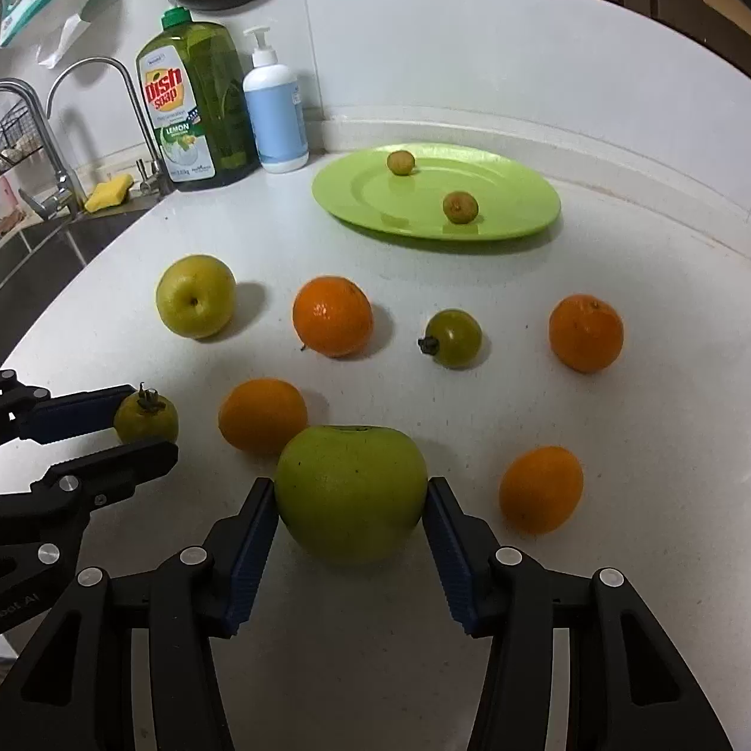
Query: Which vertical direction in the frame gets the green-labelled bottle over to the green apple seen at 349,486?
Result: down
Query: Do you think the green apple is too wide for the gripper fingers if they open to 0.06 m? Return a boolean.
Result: false
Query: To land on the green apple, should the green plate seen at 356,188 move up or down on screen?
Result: down
